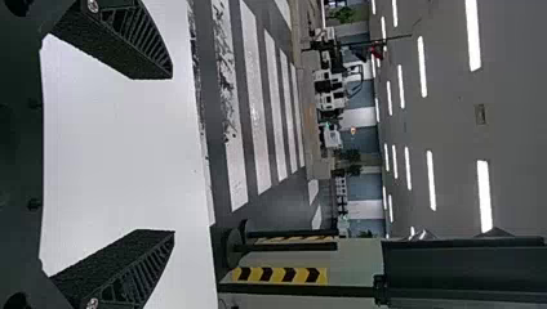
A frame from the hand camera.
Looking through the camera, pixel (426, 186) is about 6.26 m away.
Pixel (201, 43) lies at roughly 2.17 m from the camera.
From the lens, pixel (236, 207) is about 2.54 m away.
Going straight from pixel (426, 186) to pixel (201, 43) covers 5.88 m.
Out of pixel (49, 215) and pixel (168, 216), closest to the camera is pixel (49, 215).
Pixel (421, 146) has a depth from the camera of 6.39 m.
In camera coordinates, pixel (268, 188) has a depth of 3.56 m.
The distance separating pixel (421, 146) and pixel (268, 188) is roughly 4.46 m.
